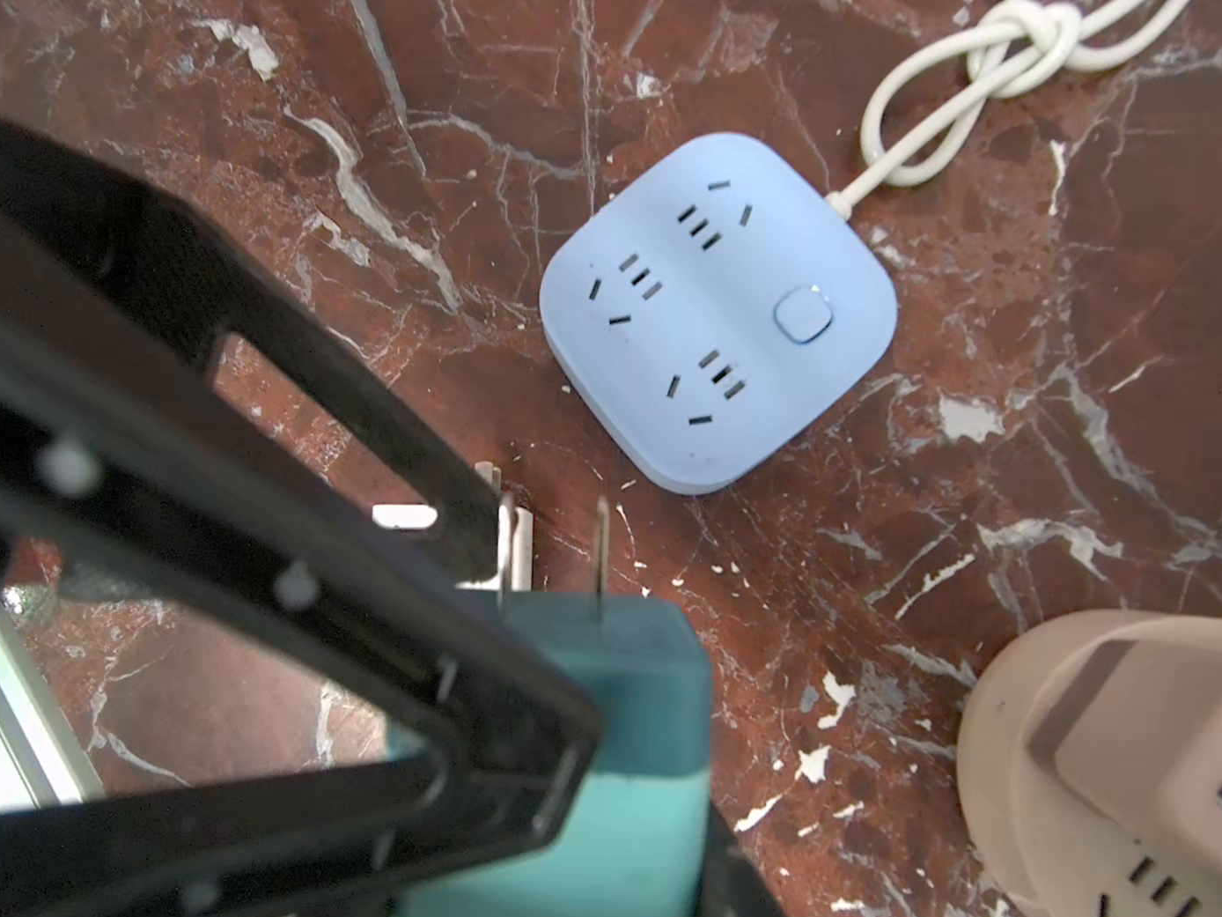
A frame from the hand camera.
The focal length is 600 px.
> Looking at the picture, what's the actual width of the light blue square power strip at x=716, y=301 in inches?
4.0 in.
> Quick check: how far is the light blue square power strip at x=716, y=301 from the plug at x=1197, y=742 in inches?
6.0 in.
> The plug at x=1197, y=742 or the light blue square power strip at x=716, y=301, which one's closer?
The plug.
